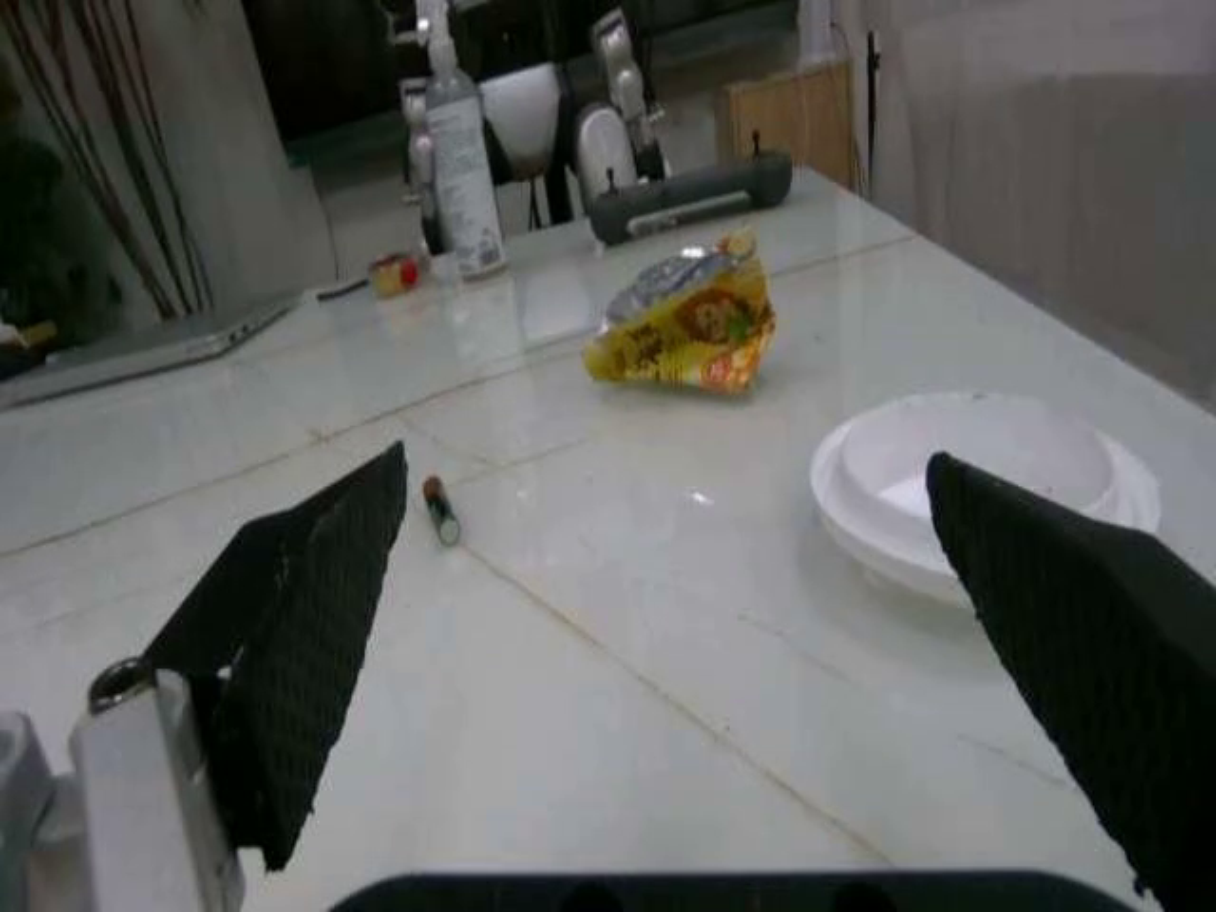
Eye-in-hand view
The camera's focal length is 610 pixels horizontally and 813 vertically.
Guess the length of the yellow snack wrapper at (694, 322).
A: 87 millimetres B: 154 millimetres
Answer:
A
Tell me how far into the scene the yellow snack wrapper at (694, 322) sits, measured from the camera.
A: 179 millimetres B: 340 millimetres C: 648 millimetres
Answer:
B
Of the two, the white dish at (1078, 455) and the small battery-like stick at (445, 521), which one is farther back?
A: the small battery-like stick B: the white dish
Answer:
A
